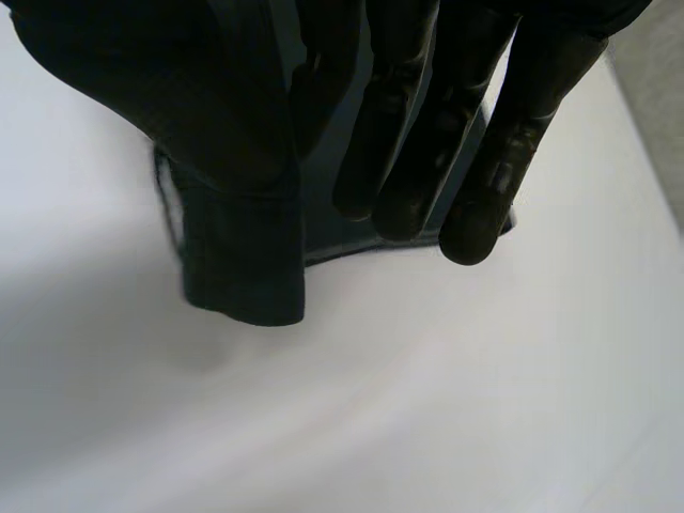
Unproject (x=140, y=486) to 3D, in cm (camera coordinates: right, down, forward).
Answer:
(-10.3, 12.2, 21.8)

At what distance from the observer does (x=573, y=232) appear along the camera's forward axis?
468mm

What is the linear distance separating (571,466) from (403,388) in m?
0.21

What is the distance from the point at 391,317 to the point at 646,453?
1.209 feet

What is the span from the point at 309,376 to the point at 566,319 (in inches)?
11.70

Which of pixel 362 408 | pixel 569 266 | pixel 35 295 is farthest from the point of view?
pixel 569 266

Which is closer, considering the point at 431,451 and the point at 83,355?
the point at 83,355

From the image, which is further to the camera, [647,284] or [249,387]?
[647,284]

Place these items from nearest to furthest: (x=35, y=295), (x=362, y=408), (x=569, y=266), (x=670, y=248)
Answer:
(x=35, y=295) < (x=362, y=408) < (x=569, y=266) < (x=670, y=248)

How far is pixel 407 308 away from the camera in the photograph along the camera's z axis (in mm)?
319

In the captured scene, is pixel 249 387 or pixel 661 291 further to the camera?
pixel 661 291

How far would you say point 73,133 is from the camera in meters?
0.22

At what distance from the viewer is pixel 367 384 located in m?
0.29

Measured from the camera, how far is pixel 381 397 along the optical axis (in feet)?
0.95

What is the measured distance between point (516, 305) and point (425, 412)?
5.72 inches

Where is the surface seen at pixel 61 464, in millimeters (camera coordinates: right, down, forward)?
(-137, 105, 207)

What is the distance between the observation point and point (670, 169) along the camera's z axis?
0.63 meters

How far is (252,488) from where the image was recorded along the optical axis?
239mm

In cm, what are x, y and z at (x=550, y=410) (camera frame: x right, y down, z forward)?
(19.4, 14.4, 38.2)

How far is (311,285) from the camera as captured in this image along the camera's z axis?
0.28m

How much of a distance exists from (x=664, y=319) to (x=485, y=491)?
388mm

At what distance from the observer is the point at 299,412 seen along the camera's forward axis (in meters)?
0.26

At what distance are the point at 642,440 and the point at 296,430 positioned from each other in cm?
41.9
